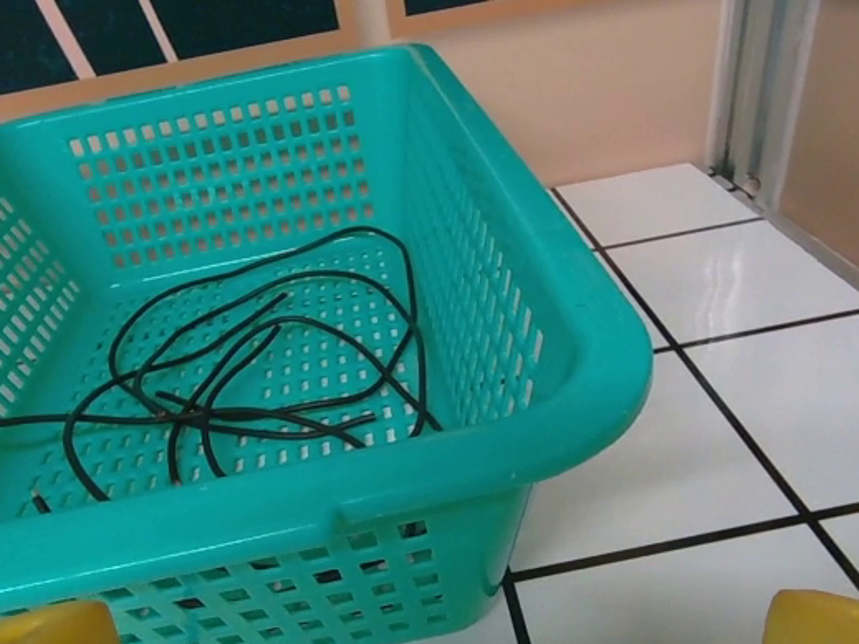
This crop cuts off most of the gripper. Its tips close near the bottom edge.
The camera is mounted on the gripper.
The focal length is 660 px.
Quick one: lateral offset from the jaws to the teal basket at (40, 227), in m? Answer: left 0.223
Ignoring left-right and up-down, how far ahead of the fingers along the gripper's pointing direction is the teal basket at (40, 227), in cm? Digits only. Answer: 30.9
